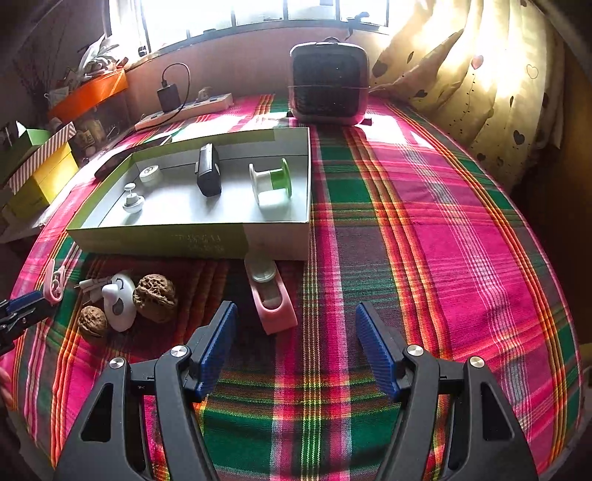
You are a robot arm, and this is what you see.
The range offset of the spot at x=293, y=108 beyond the spot at x=356, y=259 is 147 mm.
The spot at x=249, y=353 has a depth from the camera of 116 mm.
The segment joining the spot at x=249, y=353 and the spot at x=396, y=355 has a length of 79 mm.
Out of the spot at x=234, y=151 and the spot at x=104, y=259, closest to the camera is the spot at x=104, y=259.
From the camera's viewpoint, the farther of the spot at x=396, y=355 and the spot at x=428, y=197 is the spot at x=428, y=197.
